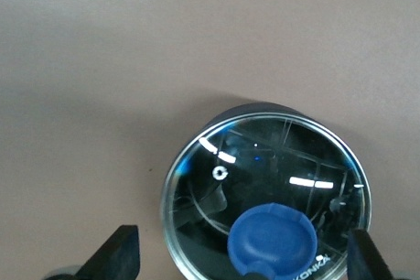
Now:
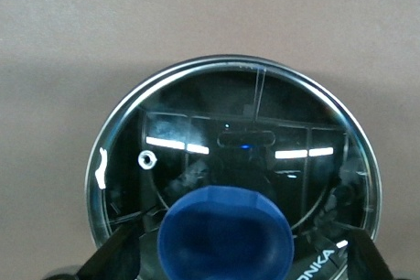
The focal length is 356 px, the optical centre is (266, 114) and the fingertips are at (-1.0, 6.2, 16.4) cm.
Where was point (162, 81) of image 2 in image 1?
[227, 124]
